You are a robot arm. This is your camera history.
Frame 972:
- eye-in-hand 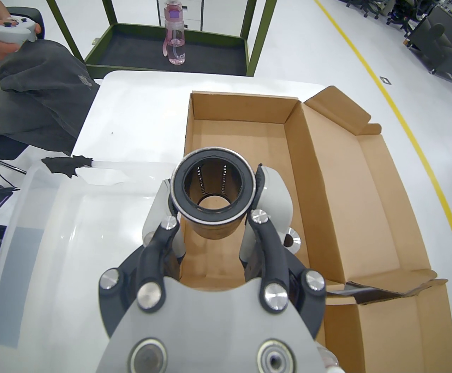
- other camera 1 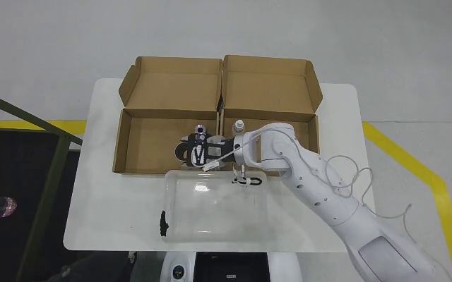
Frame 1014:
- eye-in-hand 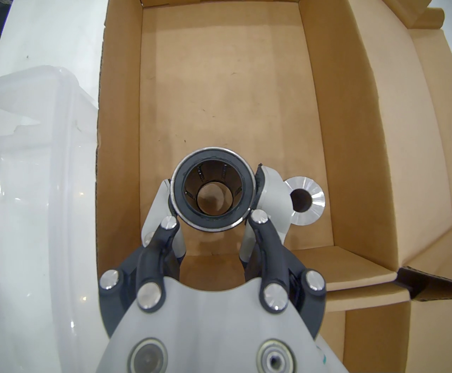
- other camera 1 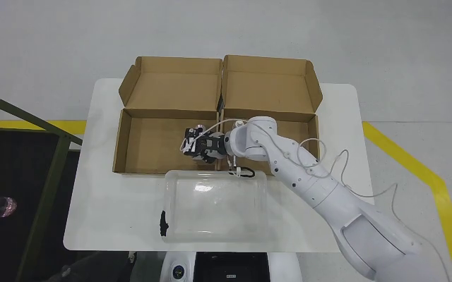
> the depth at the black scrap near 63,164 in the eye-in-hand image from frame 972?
207mm
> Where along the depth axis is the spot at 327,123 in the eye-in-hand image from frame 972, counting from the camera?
340mm
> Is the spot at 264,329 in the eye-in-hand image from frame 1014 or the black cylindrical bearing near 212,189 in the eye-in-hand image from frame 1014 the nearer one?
The spot at 264,329 in the eye-in-hand image from frame 1014
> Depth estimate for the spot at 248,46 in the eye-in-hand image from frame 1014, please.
195mm
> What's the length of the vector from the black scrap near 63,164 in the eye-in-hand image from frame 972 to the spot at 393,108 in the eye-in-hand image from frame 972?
2310mm
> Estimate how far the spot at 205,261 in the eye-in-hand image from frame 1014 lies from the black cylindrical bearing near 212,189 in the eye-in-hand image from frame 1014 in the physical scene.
72mm
